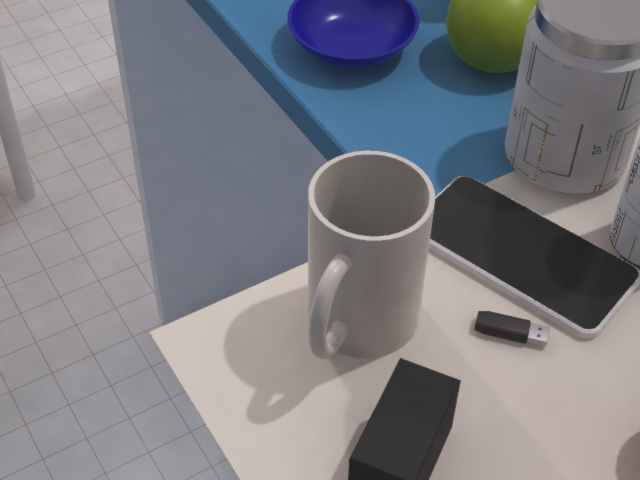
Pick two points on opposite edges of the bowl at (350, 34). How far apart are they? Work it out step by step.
True size ≈ 9.4 cm
Endpoints: (293, 34), (414, 34)
Size in the image = 414 − 293 = 121 px
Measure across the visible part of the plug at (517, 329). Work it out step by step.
True size ≈ 4.4 cm
Endpoints: (476, 320), (547, 336)
Size in the image = √((547 − 476)² + (336 − 320)²) = 73 px
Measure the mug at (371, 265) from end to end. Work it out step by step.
True size ≈ 12.4 cm
Endpoints: (371, 151), (371, 357)
Size in the image = 357 − 151 = 206 px
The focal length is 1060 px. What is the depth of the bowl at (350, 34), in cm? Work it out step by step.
Distance from the camera = focal length × true size ÷ size in the image = 1060 × 9.4 ÷ 121 = 82.3 cm
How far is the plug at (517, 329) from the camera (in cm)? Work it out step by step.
Distance from the camera = focal length × true size ÷ size in the image = 1060 × 4.4 ÷ 73 = 63.9 cm
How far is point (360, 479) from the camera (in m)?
0.543
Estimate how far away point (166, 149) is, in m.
1.258
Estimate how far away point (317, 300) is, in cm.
55.8
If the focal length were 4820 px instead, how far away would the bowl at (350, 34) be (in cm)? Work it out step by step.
Distance from the camera = focal length × true size ÷ size in the image = 4820 × 9.4 ÷ 121 = 374.4 cm
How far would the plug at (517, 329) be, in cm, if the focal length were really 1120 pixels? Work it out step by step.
Distance from the camera = focal length × true size ÷ size in the image = 1120 × 4.4 ÷ 73 = 67.5 cm
